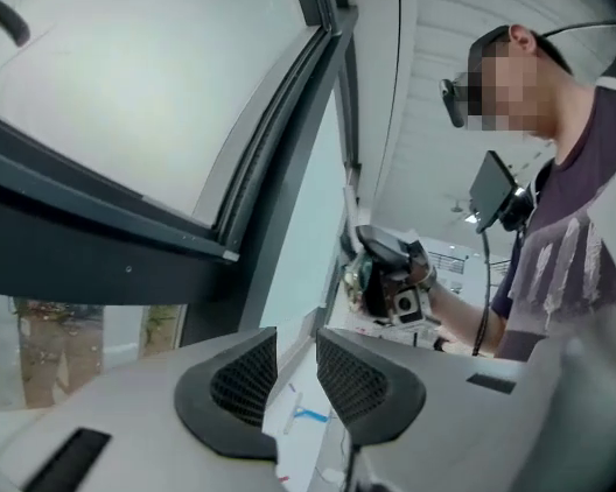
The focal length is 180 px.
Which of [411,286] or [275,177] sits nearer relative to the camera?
[411,286]

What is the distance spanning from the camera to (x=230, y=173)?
0.267 metres

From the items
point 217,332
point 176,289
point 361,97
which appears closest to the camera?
point 176,289

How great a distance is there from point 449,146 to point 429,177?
2.127 feet

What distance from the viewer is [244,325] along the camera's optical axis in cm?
25.9

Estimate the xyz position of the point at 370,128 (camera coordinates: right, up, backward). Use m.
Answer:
(0.645, 1.196, -1.552)

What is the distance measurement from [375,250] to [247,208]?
0.200 metres

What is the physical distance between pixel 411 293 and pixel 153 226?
0.955 feet

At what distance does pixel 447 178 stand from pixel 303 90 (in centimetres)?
269.3

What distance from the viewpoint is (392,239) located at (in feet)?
0.645

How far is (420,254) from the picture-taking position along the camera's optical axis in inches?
7.67

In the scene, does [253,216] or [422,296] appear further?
[253,216]

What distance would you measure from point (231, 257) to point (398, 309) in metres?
0.242

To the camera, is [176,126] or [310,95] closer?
[176,126]

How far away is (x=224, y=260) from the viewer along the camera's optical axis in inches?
9.79

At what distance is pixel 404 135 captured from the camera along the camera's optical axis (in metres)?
1.637

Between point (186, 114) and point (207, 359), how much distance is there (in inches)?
12.86

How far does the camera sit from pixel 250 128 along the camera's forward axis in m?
0.284

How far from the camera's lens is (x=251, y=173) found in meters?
0.263

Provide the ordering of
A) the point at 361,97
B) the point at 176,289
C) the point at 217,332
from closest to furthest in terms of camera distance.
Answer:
the point at 176,289 < the point at 217,332 < the point at 361,97

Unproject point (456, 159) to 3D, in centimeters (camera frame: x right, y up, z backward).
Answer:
(183.5, 105.8, -166.3)

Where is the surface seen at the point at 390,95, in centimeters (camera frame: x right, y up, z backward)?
(70.2, 126.7, -113.0)

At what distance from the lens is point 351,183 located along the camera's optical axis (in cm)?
216.4
